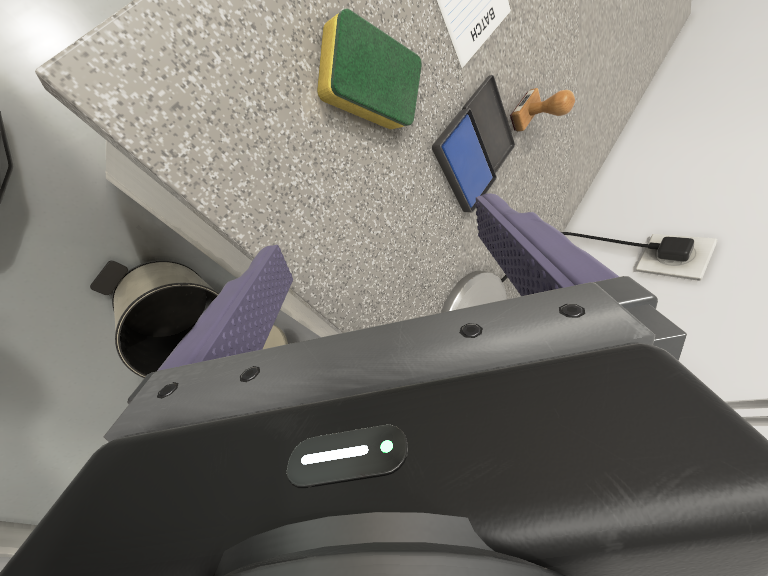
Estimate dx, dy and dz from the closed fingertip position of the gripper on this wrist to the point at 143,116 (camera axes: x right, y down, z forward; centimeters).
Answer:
(-16.1, -9.0, 3.7)

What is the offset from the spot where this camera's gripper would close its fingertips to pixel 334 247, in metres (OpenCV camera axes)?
(-0.049, -0.016, 0.155)

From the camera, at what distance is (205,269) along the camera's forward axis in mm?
1091

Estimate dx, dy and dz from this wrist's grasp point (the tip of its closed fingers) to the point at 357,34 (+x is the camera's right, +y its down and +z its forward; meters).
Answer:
(-0.019, -0.185, 0.088)

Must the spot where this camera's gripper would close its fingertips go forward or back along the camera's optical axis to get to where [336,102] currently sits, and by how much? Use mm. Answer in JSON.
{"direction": "forward", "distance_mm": 109}

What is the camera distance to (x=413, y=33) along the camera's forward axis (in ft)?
1.128

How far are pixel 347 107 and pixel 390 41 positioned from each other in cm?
6.8

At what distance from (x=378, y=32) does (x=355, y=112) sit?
0.065 meters

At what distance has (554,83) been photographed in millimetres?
540

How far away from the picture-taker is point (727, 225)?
0.529 metres

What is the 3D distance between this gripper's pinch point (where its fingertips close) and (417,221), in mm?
236

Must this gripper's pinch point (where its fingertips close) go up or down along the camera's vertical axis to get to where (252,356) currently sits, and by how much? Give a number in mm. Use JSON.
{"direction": "down", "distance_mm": 44}

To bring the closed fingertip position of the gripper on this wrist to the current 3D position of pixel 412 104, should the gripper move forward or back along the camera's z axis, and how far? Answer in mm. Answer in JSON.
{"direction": "forward", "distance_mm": 140}

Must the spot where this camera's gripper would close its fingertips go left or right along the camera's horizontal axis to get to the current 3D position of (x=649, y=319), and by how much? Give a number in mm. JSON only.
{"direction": "right", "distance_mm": 64}

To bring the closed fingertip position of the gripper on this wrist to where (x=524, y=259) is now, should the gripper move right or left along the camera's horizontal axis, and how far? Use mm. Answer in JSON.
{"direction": "right", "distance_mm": 54}

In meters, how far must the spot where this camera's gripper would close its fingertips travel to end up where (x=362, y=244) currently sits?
0.180

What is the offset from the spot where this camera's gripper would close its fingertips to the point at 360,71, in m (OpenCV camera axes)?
(-0.017, -0.160, 0.097)

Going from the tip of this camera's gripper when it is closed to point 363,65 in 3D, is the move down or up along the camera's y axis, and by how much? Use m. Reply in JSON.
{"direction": "up", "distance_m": 0.166}

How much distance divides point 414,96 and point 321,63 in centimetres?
9.4

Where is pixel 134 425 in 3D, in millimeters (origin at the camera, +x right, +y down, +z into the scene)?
(-53, 29, 69)
